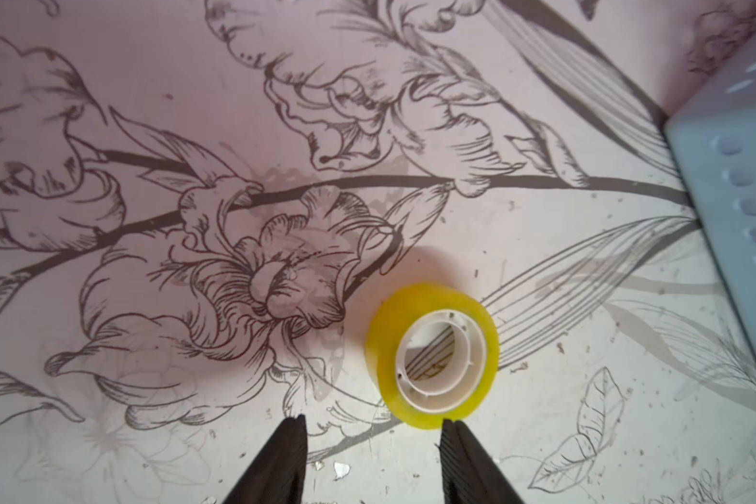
(1) pick one, left or right: which side of the small yellow tape roll is the light blue storage box at (x=752, y=142) on in the picture?
A. right
B. left
Solution: A
(2) Is the small yellow tape roll less wide than 11 cm?
A. No
B. Yes
Solution: B
(3) Moving the light blue storage box at (x=752, y=142) toward the small yellow tape roll: up or down, as seen in the picture?
A. up
B. down
Solution: B
